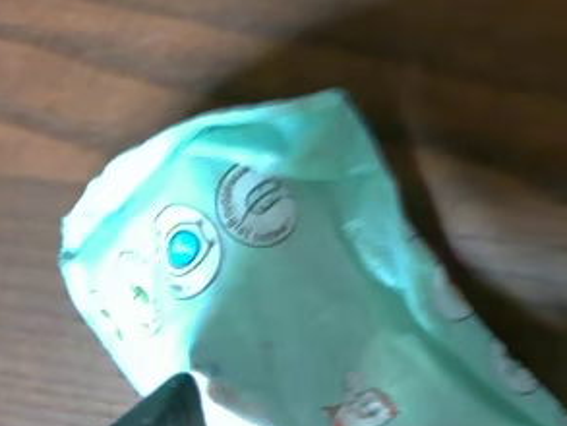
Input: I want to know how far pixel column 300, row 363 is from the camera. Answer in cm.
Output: 9.9 cm
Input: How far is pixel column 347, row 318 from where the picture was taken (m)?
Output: 0.102 m
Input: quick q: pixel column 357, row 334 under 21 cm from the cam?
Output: yes
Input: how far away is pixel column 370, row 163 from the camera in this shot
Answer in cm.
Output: 10.7 cm
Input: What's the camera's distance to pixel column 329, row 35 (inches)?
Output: 4.7 in
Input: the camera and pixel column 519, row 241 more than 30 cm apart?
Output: no
